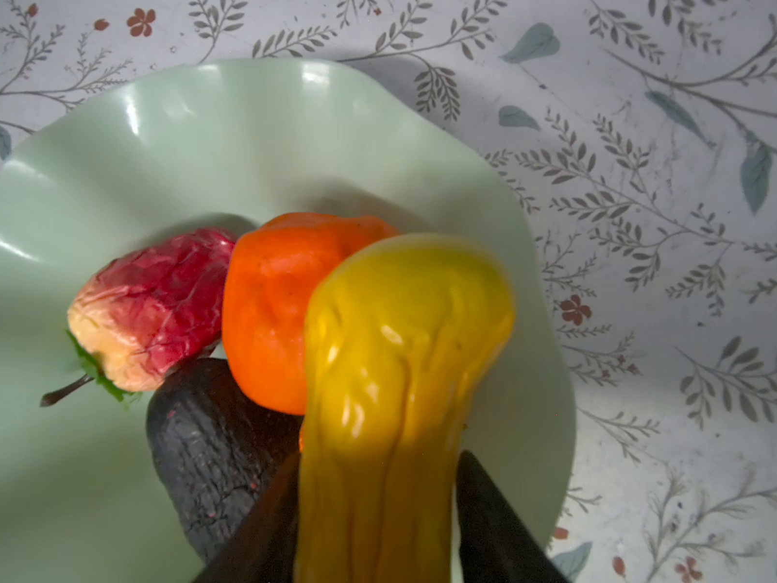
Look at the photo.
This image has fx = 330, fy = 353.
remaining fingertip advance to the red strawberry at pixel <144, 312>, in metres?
Roughly 0.043 m.

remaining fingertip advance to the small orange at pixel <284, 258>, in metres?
Roughly 0.033 m.

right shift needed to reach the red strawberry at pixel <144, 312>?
No

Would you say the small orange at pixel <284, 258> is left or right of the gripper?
The answer is left.

